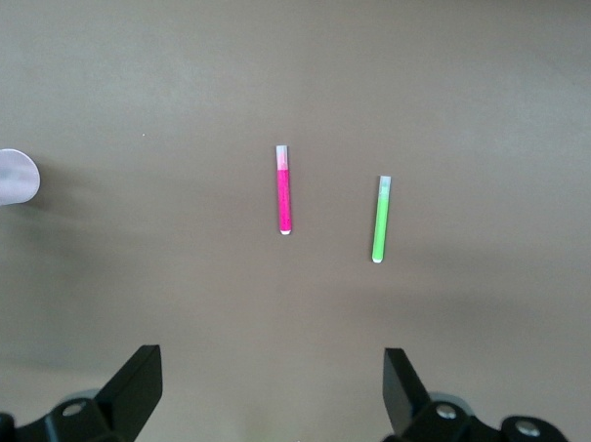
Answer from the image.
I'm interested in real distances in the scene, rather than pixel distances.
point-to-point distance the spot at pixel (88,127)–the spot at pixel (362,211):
42.4 centimetres.
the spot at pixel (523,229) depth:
56.4 centimetres.
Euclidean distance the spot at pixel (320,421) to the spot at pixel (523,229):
45.2 centimetres.
